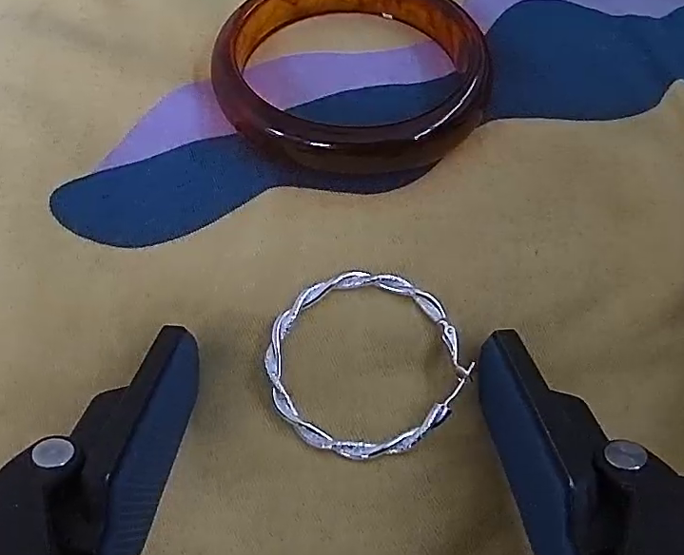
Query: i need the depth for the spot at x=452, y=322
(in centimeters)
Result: That's 12.2 centimeters.
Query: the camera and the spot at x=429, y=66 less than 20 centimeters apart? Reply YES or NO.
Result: YES
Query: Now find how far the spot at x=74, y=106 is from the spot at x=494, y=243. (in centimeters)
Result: About 11.6 centimeters apart.
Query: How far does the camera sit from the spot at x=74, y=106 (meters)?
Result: I'd say 0.145 meters.
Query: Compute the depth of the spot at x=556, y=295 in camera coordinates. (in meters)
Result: 0.126 meters.
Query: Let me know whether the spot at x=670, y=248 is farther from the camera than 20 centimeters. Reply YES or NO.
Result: NO
